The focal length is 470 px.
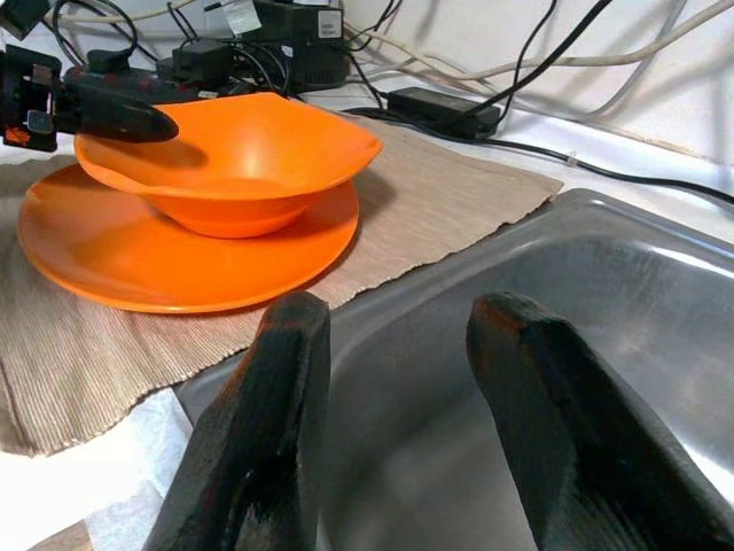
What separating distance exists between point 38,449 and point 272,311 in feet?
0.493

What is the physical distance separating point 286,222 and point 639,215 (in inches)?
11.49

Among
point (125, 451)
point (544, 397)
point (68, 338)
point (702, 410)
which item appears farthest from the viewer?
point (702, 410)

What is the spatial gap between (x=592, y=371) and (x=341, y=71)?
0.700 meters

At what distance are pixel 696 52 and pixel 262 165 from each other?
378 mm

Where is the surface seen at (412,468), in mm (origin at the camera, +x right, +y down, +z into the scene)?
(32, 148, 340)

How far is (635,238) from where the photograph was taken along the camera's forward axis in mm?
360

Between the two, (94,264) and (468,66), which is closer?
(94,264)

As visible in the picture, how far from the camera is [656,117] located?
0.431 m

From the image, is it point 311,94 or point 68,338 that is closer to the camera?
point 68,338

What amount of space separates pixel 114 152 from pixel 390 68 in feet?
1.444

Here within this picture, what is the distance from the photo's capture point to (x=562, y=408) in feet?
0.214

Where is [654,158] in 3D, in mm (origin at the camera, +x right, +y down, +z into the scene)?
(274, -106, 438)

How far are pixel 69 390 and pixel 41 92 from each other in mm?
187

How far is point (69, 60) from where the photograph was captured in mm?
648

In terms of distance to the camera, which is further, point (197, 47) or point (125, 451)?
point (197, 47)

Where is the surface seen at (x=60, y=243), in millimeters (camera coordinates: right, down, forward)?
(-186, -15, 275)

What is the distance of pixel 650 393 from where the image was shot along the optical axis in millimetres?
386

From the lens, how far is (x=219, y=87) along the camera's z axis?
562 mm

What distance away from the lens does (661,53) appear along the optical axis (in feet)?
1.332

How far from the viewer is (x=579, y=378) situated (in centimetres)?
6.7

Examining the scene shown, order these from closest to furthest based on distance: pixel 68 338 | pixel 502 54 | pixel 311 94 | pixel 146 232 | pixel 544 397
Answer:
pixel 544 397 → pixel 68 338 → pixel 146 232 → pixel 502 54 → pixel 311 94

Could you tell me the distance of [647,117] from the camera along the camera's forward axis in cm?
43.7
